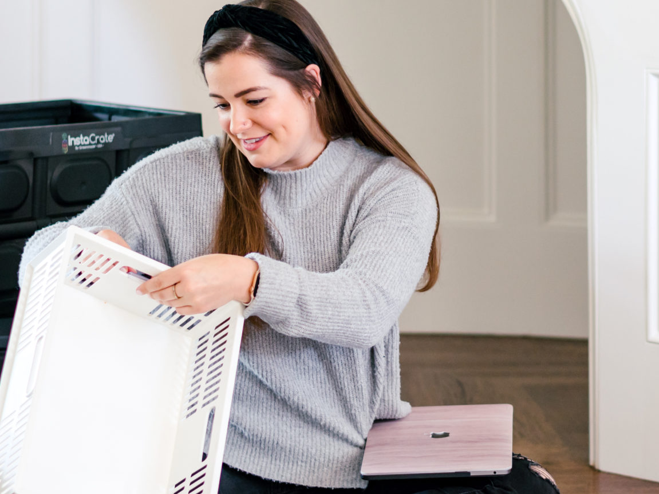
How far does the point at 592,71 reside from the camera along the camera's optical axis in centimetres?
265

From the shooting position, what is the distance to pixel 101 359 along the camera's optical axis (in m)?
1.95

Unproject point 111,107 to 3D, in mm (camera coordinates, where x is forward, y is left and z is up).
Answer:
(3050, 463, 298)

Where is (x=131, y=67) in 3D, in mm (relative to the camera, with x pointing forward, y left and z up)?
(3789, 523, 479)

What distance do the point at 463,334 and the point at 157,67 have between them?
3.59 ft

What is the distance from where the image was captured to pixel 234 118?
6.88ft

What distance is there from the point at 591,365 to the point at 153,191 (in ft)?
3.31

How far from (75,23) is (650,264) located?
1.80m

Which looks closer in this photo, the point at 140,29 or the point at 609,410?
the point at 609,410

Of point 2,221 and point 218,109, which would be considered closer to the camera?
point 218,109

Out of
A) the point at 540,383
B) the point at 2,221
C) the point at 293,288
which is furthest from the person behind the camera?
the point at 540,383

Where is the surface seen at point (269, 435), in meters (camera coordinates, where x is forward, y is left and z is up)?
(2.18, 0.09, -0.29)

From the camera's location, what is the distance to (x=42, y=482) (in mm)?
1846

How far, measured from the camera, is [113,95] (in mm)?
3794

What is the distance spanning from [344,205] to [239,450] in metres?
0.41

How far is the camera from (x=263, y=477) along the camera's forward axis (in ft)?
7.13

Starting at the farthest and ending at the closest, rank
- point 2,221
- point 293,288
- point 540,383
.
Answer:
point 540,383, point 2,221, point 293,288

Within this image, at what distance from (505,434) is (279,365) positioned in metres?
0.37

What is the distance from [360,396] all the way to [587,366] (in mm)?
1424

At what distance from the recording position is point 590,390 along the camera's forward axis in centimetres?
291

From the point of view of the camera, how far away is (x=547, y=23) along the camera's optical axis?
3.65 meters

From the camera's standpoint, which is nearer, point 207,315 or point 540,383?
point 207,315

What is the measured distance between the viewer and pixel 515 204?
12.3ft
